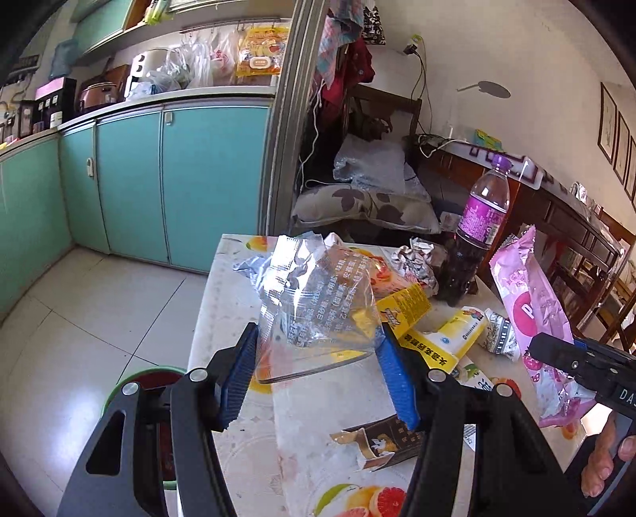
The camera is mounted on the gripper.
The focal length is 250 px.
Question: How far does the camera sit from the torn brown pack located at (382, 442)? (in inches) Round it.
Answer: About 6 inches.

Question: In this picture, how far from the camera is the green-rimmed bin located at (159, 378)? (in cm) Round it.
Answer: About 37 centimeters.

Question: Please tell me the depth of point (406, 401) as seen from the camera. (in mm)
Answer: About 69 millimeters.

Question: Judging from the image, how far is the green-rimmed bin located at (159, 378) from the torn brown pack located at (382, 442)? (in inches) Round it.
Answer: About 17 inches.

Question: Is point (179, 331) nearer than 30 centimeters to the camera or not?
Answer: No.

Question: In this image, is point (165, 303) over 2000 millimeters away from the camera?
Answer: No.

